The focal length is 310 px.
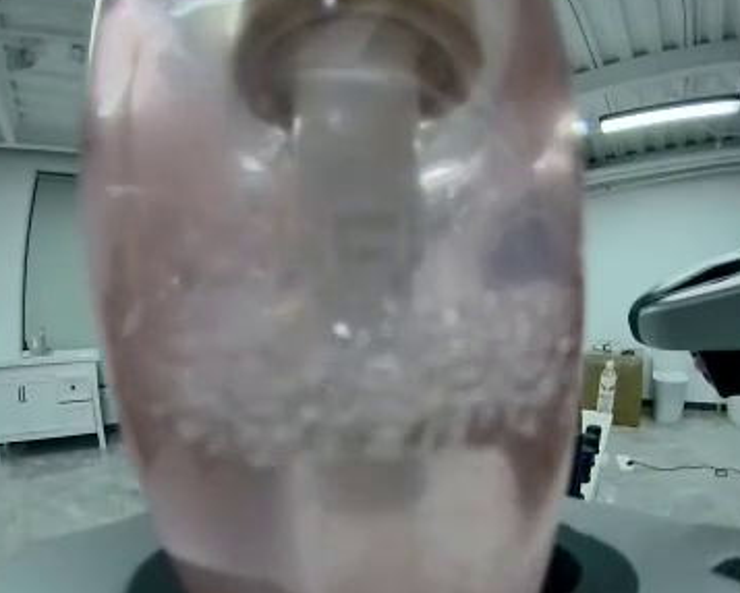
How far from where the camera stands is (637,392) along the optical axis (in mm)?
2170

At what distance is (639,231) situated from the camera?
2.85m

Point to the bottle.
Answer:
(332, 324)

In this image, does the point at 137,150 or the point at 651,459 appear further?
the point at 651,459

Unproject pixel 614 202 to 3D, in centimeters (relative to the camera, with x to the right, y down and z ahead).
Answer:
(281.0, -116.1, 304.2)

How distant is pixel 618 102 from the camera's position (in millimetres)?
2151

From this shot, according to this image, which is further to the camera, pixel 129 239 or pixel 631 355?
pixel 631 355

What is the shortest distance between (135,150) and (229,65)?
0.04 m

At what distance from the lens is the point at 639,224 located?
9.340ft

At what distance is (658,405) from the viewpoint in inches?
85.50

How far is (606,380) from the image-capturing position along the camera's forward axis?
1094 millimetres

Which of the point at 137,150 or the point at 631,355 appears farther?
the point at 631,355

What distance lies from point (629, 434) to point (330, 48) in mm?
3115

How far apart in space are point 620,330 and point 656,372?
0.68 meters

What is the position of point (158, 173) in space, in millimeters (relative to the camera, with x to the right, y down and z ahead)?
(-68, -41, 88)

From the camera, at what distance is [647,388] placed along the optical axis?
2602mm

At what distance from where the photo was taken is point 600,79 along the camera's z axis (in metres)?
1.82

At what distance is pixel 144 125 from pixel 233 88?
0.03 meters
